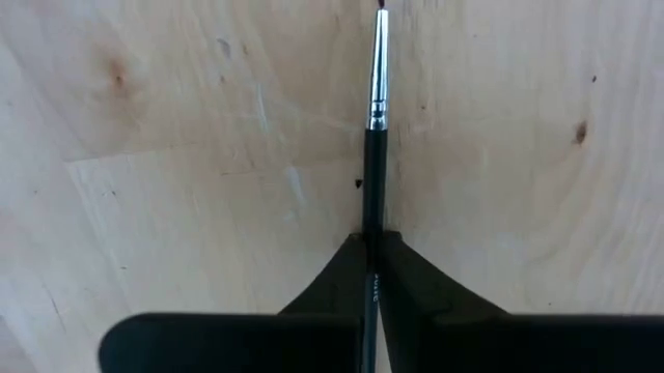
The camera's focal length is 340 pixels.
Question: distance from camera to the spot at (86, 266) in centimetres?
Answer: Around 9.2 cm.

Question: How far apart, point to point, are the spot at (629, 23) and the spot at (532, 60) in centimetres?
Answer: Around 1.8 cm.

Question: Give me the range from the camera to the spot at (225, 23). Report lengths in centimetres.
Answer: Around 6.5 cm.

Question: please estimate depth for the spot at (400, 40)
Report lengths in centimetres.
Answer: Around 6.7 cm.

Question: what depth is the spot at (646, 65) at
Report lengths in centimetres.
Answer: Around 6.9 cm.

